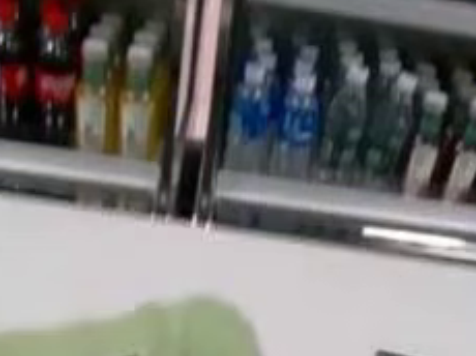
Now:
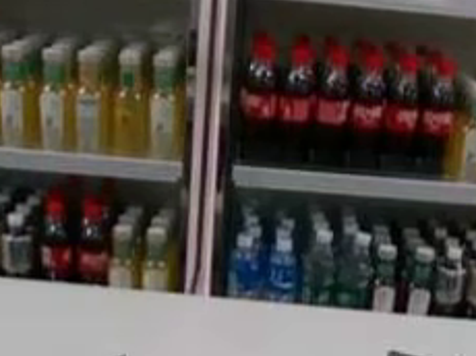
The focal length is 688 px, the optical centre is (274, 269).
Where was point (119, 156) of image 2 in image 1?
out of view
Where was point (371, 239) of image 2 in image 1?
[416, 83]
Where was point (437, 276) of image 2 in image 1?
out of view
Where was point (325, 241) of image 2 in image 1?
[358, 82]
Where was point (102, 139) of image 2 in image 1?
out of view
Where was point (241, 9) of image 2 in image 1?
out of view
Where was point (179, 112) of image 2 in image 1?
out of view
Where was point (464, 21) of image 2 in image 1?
out of view
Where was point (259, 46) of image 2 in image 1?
out of view
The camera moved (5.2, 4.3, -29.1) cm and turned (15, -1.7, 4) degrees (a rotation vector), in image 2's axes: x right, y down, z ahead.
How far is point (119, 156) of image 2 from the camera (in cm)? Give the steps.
Same point in image 1: out of view, so can't triangulate
Estimated depth ≈ 138.1 cm
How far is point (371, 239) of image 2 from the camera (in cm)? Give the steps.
Same point in image 1: (416, 83)
Lens distortion: small
Corrected for the turn = (416, 83) rotated by (-15, 1.7, -4) degrees = (425, 257)
Shift in x = 425 - 371 = 54 px
Pixels from centre = 425 - 274 = 151 px
Depth = (focal length · move right - pixels from centre · move ahead) / shift = (688 · 5.2 - 151 · (-29.1)) / 54 = (3577.6 - (-4394.1)) / 54 = 7971.7 / 54 = 147.6 cm
